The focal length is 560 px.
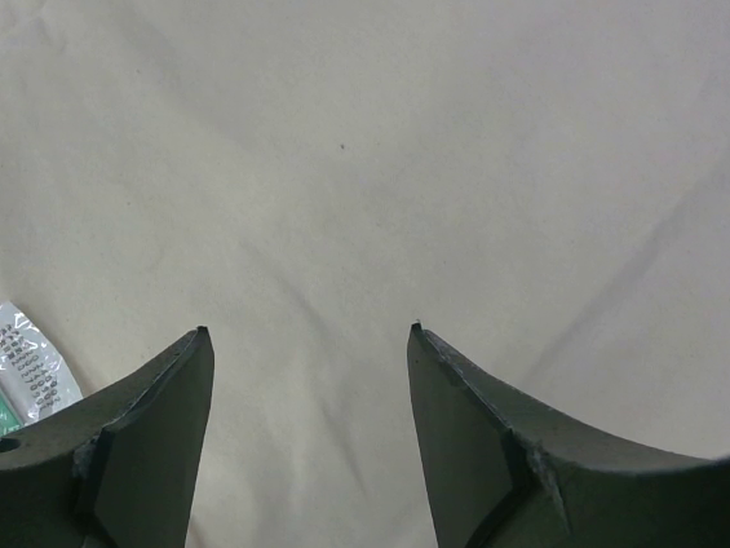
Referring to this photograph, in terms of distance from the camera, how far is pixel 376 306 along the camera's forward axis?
260 mm

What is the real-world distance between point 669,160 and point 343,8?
18.2 centimetres

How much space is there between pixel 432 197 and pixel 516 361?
3.39 inches

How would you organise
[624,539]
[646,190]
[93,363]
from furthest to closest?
[646,190] > [93,363] > [624,539]

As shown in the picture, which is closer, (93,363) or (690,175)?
(93,363)

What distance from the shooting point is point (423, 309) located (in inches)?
10.33

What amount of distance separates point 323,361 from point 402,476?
0.200 feet

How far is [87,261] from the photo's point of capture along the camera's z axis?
24.6 cm

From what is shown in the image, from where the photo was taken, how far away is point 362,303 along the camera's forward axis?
25.9cm

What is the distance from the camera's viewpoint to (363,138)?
27.4 centimetres

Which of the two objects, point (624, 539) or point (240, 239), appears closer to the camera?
point (624, 539)

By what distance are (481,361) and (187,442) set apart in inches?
6.79

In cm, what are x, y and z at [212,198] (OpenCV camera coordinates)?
(-7.2, -3.6, 25.9)

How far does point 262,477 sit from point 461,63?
0.221 m

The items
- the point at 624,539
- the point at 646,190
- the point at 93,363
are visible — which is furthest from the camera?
the point at 646,190

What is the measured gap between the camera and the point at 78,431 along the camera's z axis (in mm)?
77

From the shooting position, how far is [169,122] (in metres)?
0.263

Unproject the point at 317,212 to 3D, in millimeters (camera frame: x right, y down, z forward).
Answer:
(-23, -29, 264)

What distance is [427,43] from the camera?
0.288 meters

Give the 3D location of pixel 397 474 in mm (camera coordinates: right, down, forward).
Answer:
(14, 89, 247)

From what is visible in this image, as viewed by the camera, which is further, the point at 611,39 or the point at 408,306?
the point at 611,39

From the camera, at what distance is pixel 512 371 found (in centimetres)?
26.2

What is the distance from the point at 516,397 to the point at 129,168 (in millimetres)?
221
